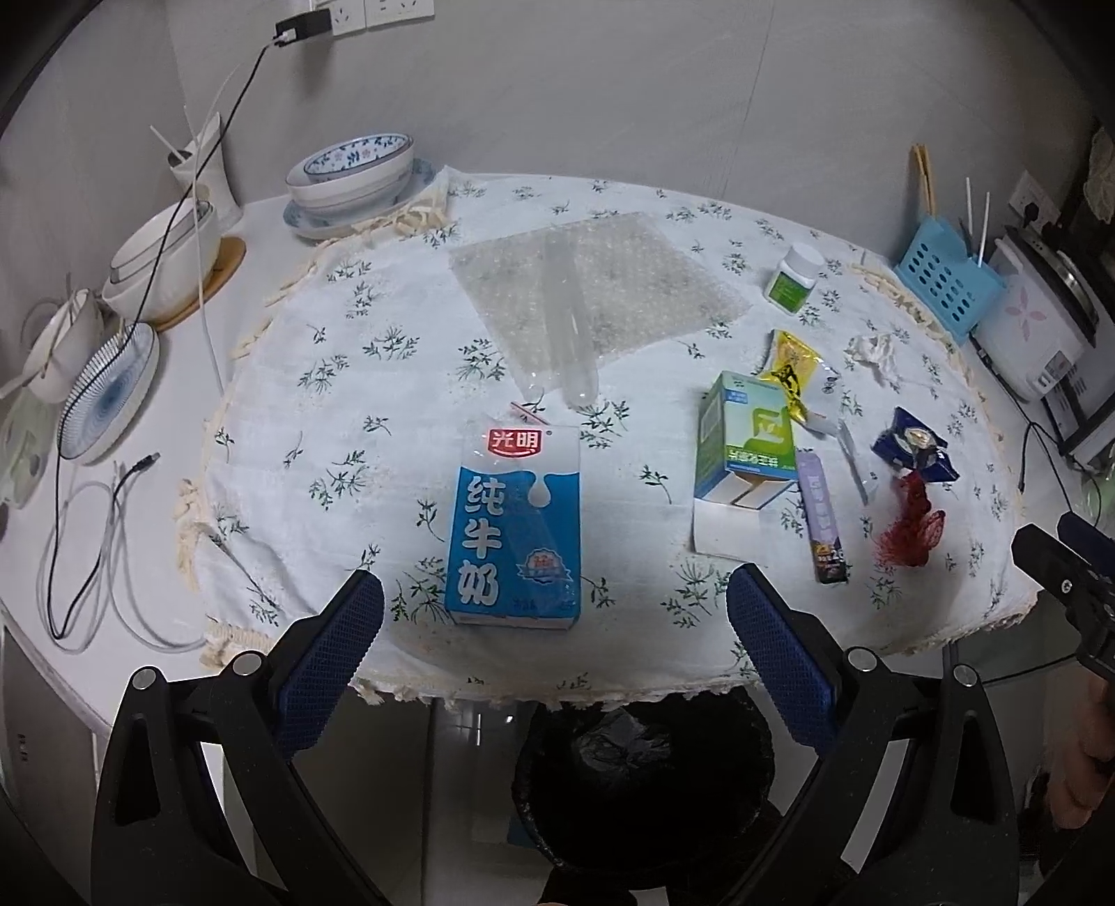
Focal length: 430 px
I'd like the distance from the camera to the bubble-wrap sheet at pixel 648,294. (Unit: centimeters) Return JSON.
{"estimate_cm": 36.1}
I'd like the distance from the camera to the milk carton at pixel 516,514. (Unit: centimeters) Return JSON.
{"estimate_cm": 21.4}
I'd like the distance from the camera to the green cardboard medicine box at pixel 745,435. (Unit: centimeters) Return JSON.
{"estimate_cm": 23.7}
Grasp planning: width of the milk carton at pixel 516,514? (Unit: centimeters) Return JSON.
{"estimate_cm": 6.3}
